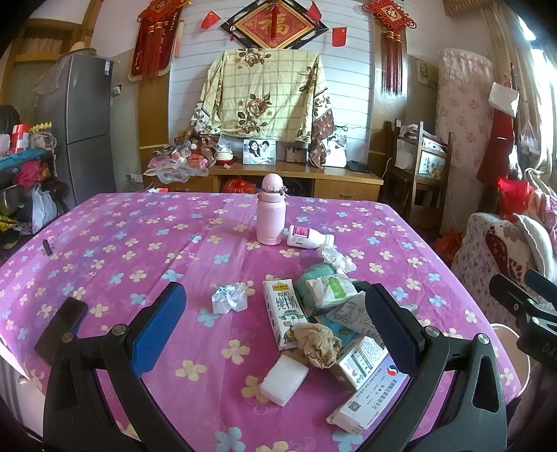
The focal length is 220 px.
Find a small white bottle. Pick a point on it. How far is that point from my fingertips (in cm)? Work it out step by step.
Where the fingertips would meet: pixel (275, 283), depth ≈ 13.1 cm
Small white bottle: pixel (302, 237), depth ≈ 48.9 cm
Ahead = object depth - fingertip depth = 48.9 - 13.1 = 35.8 cm
Right of the fingertips ≈ 6.2 cm
Down from the fingertips ≈ -1.1 cm
Straight-line distance = √(ahead² + right² + down²) = √(35.8² + 6.2² + (-1.1)²) = 36.3 cm
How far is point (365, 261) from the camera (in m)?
0.471
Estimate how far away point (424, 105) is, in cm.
141.6
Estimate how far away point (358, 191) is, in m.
1.503
